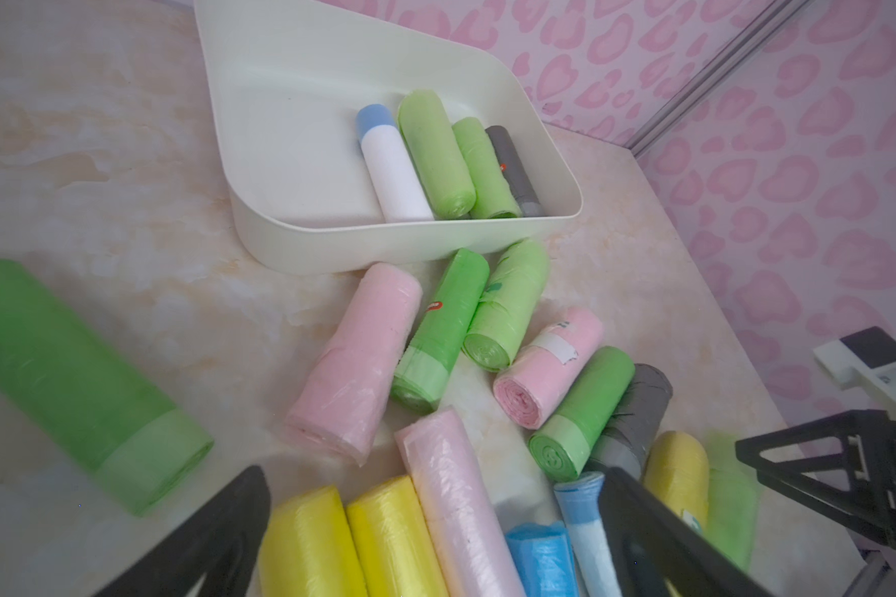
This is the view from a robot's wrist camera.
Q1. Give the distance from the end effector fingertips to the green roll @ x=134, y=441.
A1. 6.5 inches

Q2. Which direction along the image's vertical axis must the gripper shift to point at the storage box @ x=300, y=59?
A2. up

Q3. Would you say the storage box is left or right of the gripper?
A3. left

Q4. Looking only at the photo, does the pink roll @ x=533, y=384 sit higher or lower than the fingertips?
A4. higher

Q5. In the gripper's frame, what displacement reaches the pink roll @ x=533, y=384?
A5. 3.3 inches right, then 4.1 inches down, then 6.2 inches forward

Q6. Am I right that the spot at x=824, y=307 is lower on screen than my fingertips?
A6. no

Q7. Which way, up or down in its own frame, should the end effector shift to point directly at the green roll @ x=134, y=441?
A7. down

